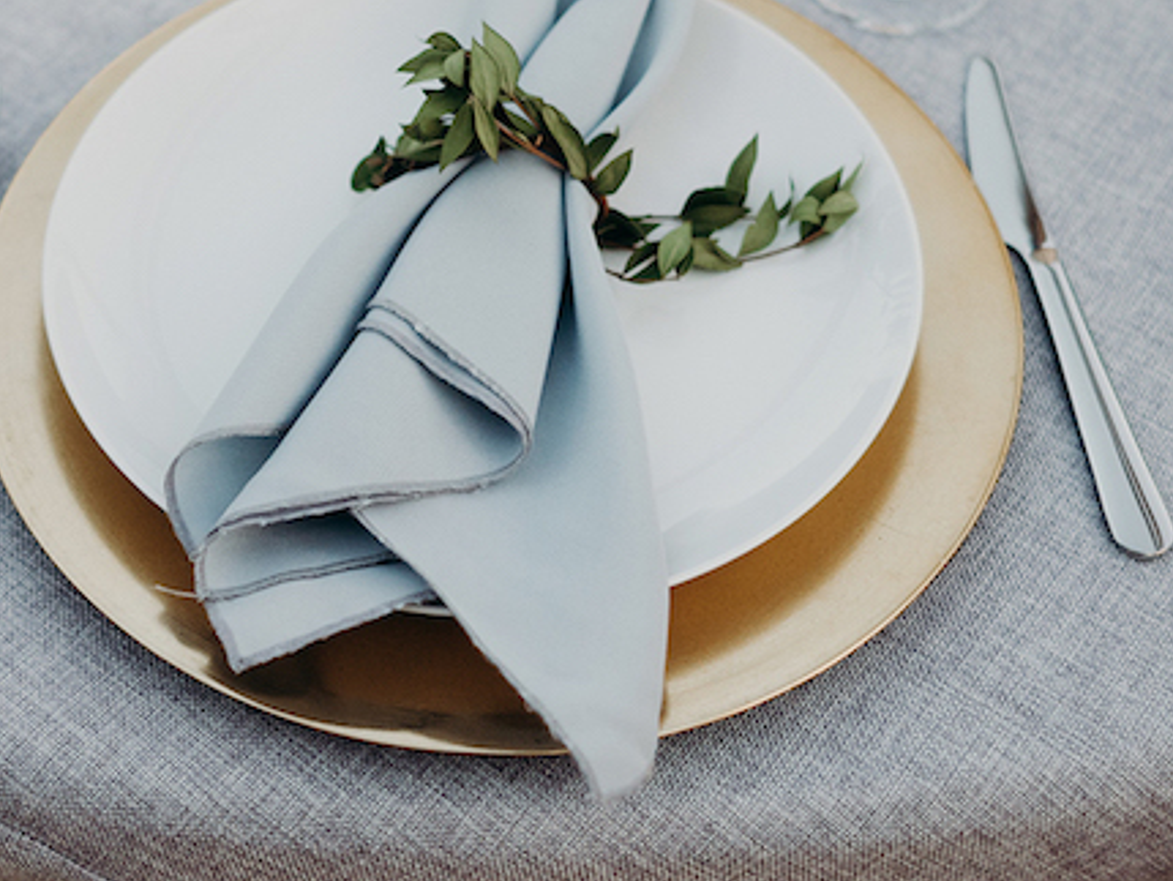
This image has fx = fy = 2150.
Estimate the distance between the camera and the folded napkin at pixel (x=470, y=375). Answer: 611 millimetres
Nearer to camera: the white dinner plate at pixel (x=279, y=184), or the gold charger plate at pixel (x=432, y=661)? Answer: the gold charger plate
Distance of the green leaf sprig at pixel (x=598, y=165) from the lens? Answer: 681 millimetres
